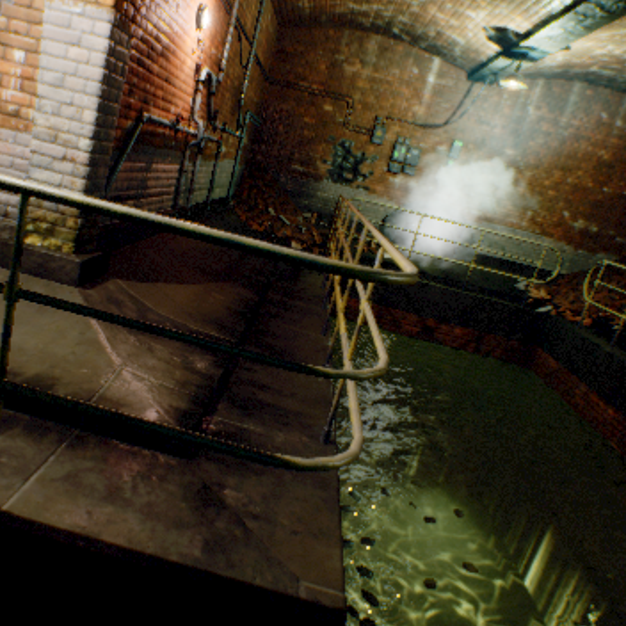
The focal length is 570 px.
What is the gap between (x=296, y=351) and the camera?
5268 millimetres

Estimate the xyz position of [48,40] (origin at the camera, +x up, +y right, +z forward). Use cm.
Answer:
(181, -177, 362)

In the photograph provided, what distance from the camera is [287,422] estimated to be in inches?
148

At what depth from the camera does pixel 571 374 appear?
10631 mm

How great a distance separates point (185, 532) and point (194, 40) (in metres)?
5.75

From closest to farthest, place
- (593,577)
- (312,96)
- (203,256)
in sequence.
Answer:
(203,256) < (593,577) < (312,96)

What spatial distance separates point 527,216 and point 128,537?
13384mm

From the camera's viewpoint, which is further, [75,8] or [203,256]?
[203,256]

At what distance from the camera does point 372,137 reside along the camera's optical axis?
1337 centimetres

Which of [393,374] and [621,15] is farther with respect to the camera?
[393,374]

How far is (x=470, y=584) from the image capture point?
418 inches

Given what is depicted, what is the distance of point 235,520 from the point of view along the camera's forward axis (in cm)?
258

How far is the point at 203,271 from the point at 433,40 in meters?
8.29

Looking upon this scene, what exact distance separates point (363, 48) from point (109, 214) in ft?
41.6

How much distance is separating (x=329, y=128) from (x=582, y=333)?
22.9ft

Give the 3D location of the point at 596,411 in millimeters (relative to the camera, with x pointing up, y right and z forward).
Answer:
(-1596, 4451, 9703)

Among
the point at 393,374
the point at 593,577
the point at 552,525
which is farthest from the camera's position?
the point at 393,374

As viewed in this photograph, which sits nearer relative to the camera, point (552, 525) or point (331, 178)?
point (552, 525)

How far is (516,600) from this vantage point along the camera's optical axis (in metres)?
10.0

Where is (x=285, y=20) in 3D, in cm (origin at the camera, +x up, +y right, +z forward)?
(628, -68, 1233)

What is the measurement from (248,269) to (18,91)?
13.7ft

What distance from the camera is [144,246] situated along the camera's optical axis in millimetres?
5742

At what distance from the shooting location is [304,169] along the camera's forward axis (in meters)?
13.7
